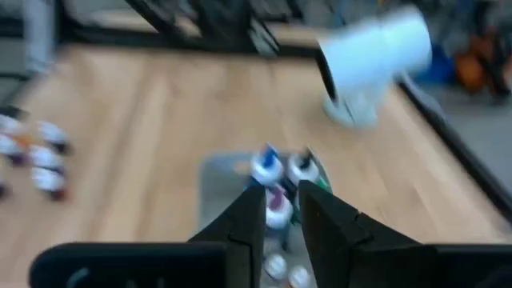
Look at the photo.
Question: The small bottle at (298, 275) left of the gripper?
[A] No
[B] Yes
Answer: A

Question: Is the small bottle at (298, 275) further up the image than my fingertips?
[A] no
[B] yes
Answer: A

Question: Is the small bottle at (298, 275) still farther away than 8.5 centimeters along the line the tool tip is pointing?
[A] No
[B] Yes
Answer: B

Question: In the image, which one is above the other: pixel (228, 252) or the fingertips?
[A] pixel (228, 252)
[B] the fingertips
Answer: B

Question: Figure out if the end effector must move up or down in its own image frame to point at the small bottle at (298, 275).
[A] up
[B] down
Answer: B

